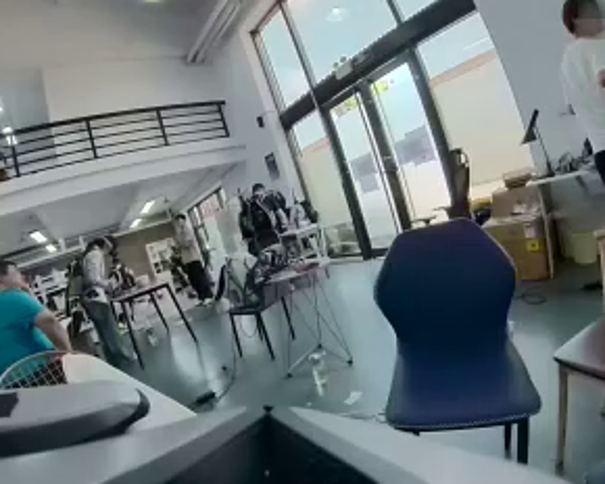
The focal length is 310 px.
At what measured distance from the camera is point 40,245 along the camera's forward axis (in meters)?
4.637

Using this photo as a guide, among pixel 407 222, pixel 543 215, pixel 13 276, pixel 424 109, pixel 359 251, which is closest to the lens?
pixel 13 276

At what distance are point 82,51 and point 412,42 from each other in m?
5.071

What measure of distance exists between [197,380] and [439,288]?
1853mm

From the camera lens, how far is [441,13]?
2780 millimetres

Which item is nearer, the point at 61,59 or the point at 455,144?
the point at 455,144

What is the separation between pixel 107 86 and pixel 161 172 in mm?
1824

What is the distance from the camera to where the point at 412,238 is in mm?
999

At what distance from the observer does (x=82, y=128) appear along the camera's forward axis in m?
4.116

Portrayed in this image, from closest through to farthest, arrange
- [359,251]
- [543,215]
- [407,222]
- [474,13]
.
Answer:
[543,215] < [474,13] < [407,222] < [359,251]

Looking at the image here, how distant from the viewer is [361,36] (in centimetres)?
358.8

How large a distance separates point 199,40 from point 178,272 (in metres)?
4.069

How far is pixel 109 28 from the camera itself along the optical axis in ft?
14.246

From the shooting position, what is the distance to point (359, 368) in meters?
1.704

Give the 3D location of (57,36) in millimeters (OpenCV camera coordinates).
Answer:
(-3984, -3524, 3828)

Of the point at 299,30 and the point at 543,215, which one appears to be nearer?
the point at 543,215

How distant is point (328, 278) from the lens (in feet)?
13.135

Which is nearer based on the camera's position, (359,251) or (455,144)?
(455,144)

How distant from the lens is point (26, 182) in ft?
11.224

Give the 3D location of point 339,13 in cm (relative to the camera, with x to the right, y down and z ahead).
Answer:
(53.5, -301.4, 368.7)

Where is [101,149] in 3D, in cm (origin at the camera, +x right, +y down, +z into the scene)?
(-310.7, -149.0, 424.5)

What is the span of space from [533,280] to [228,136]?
5.179 meters

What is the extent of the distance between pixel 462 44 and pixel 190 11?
4804 mm
